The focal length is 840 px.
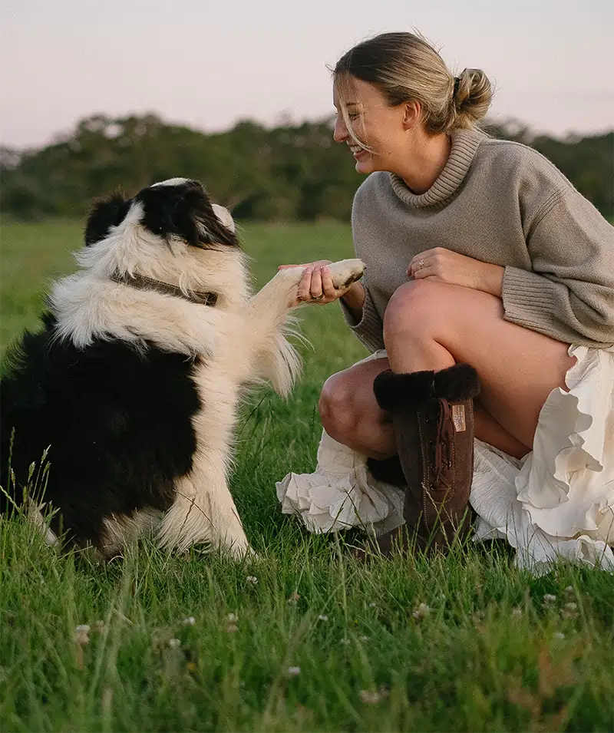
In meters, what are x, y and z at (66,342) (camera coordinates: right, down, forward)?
(-0.90, -0.09, 3.13)

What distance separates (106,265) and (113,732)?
6.53ft

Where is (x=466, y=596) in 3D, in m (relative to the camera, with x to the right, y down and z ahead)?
(0.47, 0.67, 2.45)

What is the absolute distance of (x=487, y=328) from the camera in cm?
309

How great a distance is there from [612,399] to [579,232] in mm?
626

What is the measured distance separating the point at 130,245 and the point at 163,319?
34 centimetres

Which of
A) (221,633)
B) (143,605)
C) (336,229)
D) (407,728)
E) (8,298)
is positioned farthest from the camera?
(336,229)

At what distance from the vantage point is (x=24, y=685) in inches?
80.2

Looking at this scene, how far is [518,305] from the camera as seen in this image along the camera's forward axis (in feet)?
10.3

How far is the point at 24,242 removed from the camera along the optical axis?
18906 mm

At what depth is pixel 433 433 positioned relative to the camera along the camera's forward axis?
303 centimetres

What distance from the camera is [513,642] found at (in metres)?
1.92

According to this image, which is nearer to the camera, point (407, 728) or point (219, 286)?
point (407, 728)

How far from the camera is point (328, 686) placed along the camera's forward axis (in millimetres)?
1931

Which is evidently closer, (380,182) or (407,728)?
(407,728)

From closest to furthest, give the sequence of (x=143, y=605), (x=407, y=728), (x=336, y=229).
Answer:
1. (x=407, y=728)
2. (x=143, y=605)
3. (x=336, y=229)

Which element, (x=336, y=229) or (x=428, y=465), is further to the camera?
(x=336, y=229)

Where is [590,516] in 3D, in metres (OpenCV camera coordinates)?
(1.00, 0.53, 2.94)

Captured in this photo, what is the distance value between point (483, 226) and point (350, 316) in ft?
2.68

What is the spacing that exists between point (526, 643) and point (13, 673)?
49.9 inches

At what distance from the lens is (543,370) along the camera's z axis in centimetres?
310

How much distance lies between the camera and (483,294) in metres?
3.18

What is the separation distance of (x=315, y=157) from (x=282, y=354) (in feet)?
143
